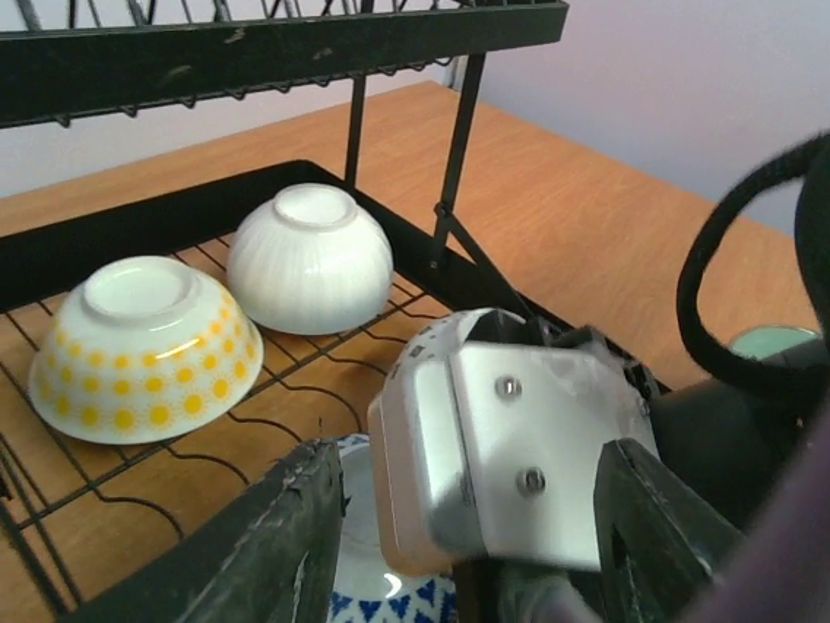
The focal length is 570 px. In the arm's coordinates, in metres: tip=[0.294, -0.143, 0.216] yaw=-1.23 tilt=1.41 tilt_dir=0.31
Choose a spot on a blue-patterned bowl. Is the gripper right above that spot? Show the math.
Blue-patterned bowl: at (377, 601)
Going straight down, the gripper lands at: (446, 538)
Error right in the image ≈ -0.008 m
Error up in the image ≈ 0.044 m (measured in the arm's xy plane; from this camera angle, the point appears below the landing spot)
Image right, in the arm's axes = (cos(yaw), sin(yaw)) = (cos(-1.23), sin(-1.23)) = (0.334, -0.942)
Image up, in the arm's axes = (-sin(yaw), cos(yaw)) = (0.942, 0.334)
Move = error right × image right + error up × image up = -0.008 × (0.334, -0.942) + 0.044 × (0.942, 0.334) = (0.039, 0.022) m
Goal = tip + move = (0.294, -0.143) + (0.039, 0.022) = (0.333, -0.121) m
Distance to move = √(0.039² + 0.022²) = 0.045 m
Lined up (within 0.02 m)? 0.045 ≥ 0.02, so no
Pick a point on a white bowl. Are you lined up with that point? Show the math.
White bowl: at (310, 259)
Going straight down, the gripper lands at: (446, 538)
Error right in the image ≈ -0.078 m
Error up in the image ≈ 0.243 m
Image right, in the arm's axes = (cos(yaw), sin(yaw)) = (cos(-1.23), sin(-1.23)) = (0.334, -0.942)
Image up, in the arm's axes = (-sin(yaw), cos(yaw)) = (0.942, 0.334)
Move = error right × image right + error up × image up = -0.078 × (0.334, -0.942) + 0.243 × (0.942, 0.334) = (0.203, 0.155) m
Goal = tip + move = (0.294, -0.143) + (0.203, 0.155) = (0.497, 0.012) m
Distance to move = √(0.203² + 0.155²) = 0.255 m
Lined up (within 0.02 m)? 0.255 ≥ 0.02, so no
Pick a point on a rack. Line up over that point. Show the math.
Rack: at (278, 32)
Going straight down, the gripper lands at: (446, 538)
Error right in the image ≈ -0.063 m
Error up in the image ≈ 0.119 m
Image right, in the arm's axes = (cos(yaw), sin(yaw)) = (cos(-1.23), sin(-1.23)) = (0.334, -0.942)
Image up, in the arm's axes = (-sin(yaw), cos(yaw)) = (0.942, 0.334)
Move = error right × image right + error up × image up = -0.063 × (0.334, -0.942) + 0.119 × (0.942, 0.334) = (0.091, 0.099) m
Goal = tip + move = (0.294, -0.143) + (0.091, 0.099) = (0.385, -0.044) m
Distance to move = √(0.091² + 0.099²) = 0.134 m
Lined up already (within 0.02 m)? 0.134 ≥ 0.02, so no
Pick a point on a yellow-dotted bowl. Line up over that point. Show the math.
Yellow-dotted bowl: at (143, 347)
Going straight down, the gripper lands at: (446, 538)
Error right in the image ≈ -0.142 m
Error up in the image ≈ 0.151 m
Image right, in the arm's axes = (cos(yaw), sin(yaw)) = (cos(-1.23), sin(-1.23)) = (0.334, -0.942)
Image up, in the arm's axes = (-sin(yaw), cos(yaw)) = (0.942, 0.334)
Move = error right × image right + error up × image up = -0.142 × (0.334, -0.942) + 0.151 × (0.942, 0.334) = (0.095, 0.184) m
Goal = tip + move = (0.294, -0.143) + (0.095, 0.184) = (0.389, 0.041) m
Distance to move = √(0.095² + 0.184²) = 0.207 m
Lined up already (within 0.02 m)? 0.207 ≥ 0.02, so no
